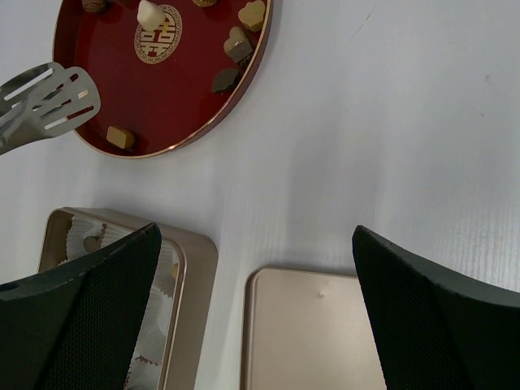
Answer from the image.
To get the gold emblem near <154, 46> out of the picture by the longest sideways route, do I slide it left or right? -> right
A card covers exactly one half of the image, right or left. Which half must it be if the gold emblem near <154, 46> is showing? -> right
